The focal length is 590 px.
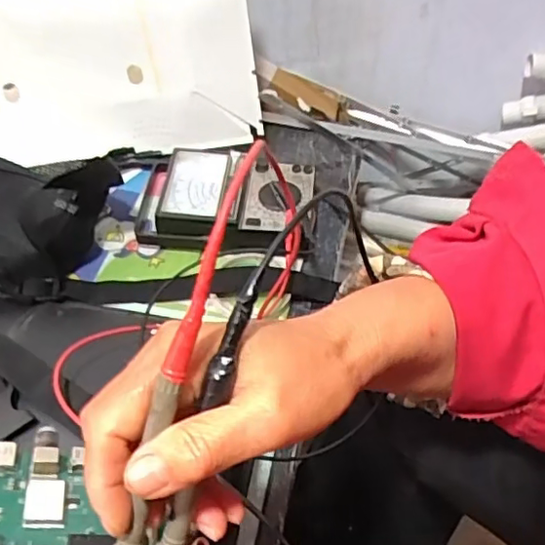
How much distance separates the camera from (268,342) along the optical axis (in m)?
0.23

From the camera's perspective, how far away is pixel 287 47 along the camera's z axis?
815 mm

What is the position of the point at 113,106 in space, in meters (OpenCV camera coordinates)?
(-0.182, -0.187, 0.708)

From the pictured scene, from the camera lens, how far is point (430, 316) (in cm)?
28.3

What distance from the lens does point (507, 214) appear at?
0.33m

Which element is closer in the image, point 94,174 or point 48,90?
point 94,174

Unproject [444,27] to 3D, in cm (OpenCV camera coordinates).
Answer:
(21.9, -30.8, 81.6)

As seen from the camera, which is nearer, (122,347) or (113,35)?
(122,347)

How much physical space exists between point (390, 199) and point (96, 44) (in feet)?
1.44

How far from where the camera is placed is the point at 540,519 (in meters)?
0.39

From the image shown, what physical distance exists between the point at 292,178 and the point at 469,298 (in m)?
0.39

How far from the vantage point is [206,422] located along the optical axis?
21.4 centimetres

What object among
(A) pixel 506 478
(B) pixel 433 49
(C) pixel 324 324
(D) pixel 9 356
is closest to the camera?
(C) pixel 324 324

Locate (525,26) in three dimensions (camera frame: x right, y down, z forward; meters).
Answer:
(0.322, -0.308, 0.816)

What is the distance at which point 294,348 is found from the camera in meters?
0.24

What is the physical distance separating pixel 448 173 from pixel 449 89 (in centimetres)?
11.7

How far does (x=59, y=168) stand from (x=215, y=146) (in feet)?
0.61

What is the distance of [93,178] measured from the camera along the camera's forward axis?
55.5 centimetres

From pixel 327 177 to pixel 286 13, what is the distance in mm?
211

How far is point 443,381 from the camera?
1.020 ft

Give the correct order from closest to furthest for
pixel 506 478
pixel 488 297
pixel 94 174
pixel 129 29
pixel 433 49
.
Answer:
1. pixel 488 297
2. pixel 506 478
3. pixel 94 174
4. pixel 129 29
5. pixel 433 49

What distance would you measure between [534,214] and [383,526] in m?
0.40

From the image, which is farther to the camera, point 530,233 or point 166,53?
point 166,53
